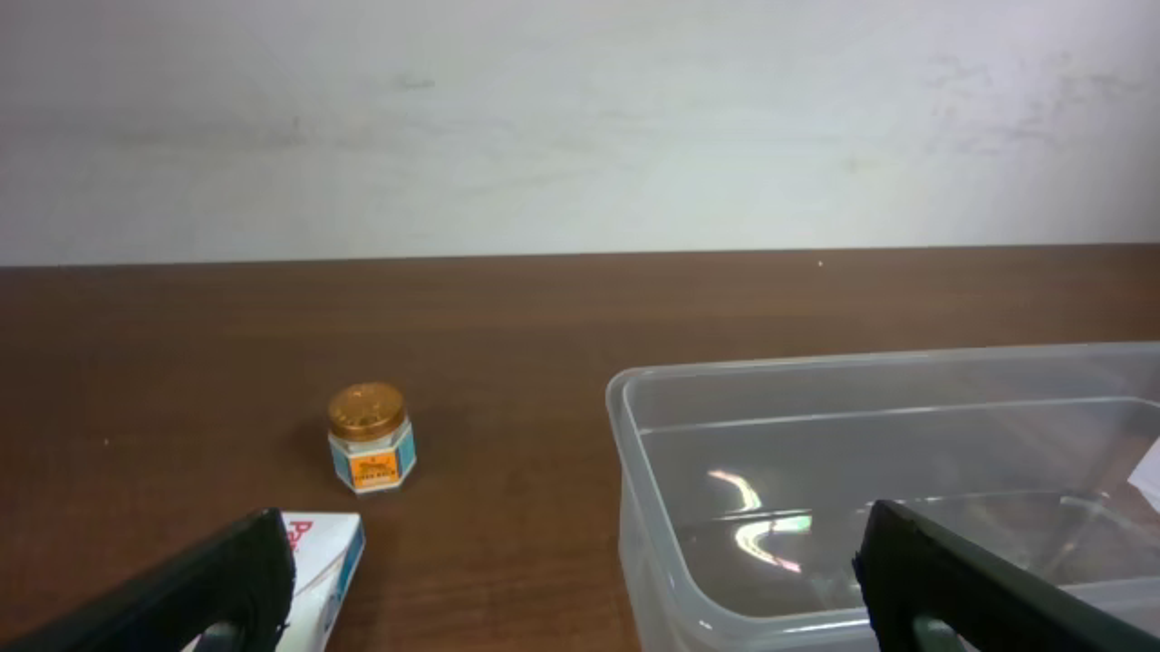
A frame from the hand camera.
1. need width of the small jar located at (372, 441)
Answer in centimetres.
4.1 centimetres
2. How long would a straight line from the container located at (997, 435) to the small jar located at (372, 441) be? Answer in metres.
0.345 metres
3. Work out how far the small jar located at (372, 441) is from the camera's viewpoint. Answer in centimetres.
30.5 centimetres
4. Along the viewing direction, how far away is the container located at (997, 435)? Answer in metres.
0.330 metres
